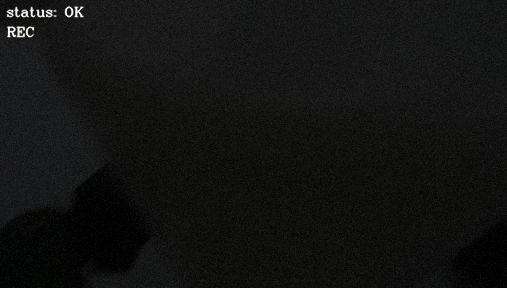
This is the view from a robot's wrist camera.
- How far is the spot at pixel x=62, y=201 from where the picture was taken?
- 178mm.
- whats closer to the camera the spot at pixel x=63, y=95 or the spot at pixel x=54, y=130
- The spot at pixel x=54, y=130.
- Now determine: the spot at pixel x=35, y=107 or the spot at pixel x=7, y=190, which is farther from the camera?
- The spot at pixel x=35, y=107.
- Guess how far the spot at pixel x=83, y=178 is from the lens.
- 196mm.
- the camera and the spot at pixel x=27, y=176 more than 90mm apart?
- Yes.
